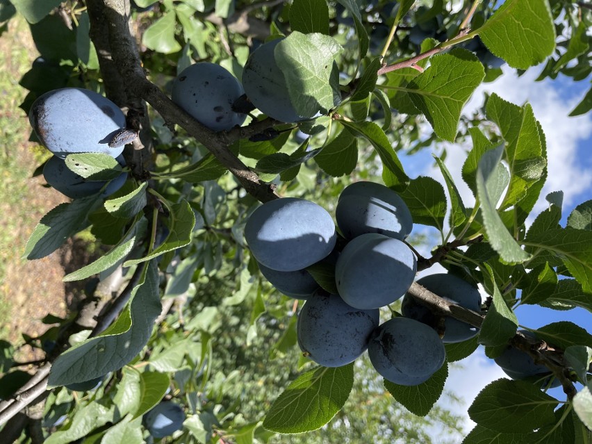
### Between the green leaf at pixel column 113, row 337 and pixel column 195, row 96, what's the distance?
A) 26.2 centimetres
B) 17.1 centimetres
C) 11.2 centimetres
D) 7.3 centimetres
C)

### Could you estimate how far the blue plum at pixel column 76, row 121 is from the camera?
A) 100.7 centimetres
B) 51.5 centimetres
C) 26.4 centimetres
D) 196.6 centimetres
C)

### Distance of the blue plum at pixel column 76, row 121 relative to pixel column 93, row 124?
0.7 centimetres

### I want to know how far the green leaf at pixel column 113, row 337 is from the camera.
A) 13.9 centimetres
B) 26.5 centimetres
B)

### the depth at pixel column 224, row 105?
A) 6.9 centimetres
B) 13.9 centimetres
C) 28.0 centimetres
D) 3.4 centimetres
C)

